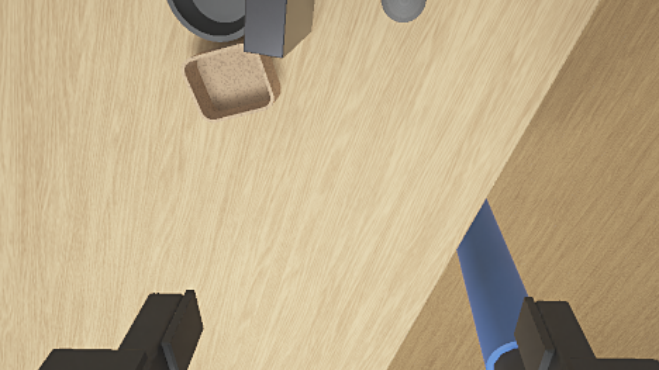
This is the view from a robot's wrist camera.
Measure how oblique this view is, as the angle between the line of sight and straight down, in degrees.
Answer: 26
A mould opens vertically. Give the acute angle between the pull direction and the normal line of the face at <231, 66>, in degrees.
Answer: 0
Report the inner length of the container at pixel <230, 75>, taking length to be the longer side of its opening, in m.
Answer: 0.069
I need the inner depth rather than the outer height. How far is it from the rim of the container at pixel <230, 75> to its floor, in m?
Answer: 0.031
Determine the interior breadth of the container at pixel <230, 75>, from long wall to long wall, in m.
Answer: 0.056
